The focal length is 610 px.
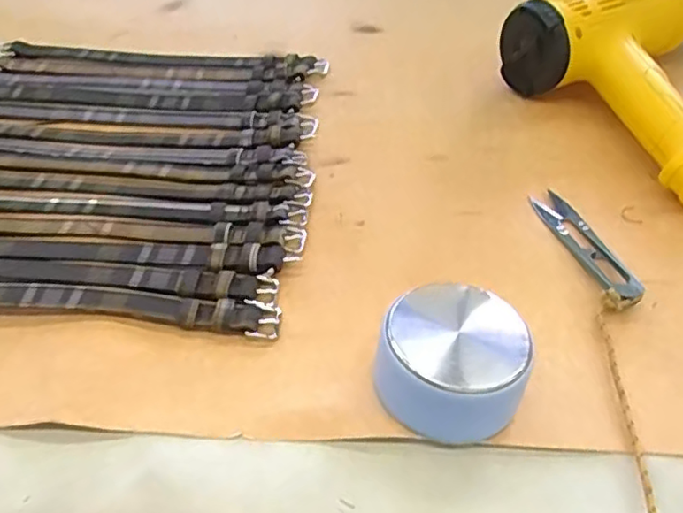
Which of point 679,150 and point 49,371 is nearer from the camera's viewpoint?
point 49,371

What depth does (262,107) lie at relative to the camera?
475 millimetres

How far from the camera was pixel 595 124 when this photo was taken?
1.499 feet

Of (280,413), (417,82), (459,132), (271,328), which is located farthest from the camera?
(417,82)

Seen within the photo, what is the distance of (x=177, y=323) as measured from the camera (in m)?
0.337

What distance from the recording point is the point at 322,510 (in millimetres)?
272

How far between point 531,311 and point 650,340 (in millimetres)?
63

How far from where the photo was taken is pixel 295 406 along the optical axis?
304mm

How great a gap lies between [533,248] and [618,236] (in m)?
0.056

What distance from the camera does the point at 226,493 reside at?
275 millimetres

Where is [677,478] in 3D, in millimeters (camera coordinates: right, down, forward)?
(153, 101, 277)

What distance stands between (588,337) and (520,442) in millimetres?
79

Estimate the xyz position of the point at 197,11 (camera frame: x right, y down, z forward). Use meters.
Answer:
(-0.148, -0.252, 0.623)

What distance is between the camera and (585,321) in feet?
1.108

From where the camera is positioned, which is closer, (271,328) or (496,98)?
(271,328)

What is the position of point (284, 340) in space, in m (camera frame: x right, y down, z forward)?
(-0.032, 0.046, 0.336)

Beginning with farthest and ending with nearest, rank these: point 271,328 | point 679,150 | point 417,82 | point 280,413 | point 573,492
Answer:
point 417,82
point 679,150
point 271,328
point 280,413
point 573,492

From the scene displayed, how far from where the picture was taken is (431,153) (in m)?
0.438

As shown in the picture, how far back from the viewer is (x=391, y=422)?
0.288 meters

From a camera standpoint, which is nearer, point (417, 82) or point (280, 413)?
point (280, 413)

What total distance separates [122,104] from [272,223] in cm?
19.9

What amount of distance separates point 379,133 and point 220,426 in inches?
9.91

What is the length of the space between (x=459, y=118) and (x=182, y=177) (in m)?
0.214
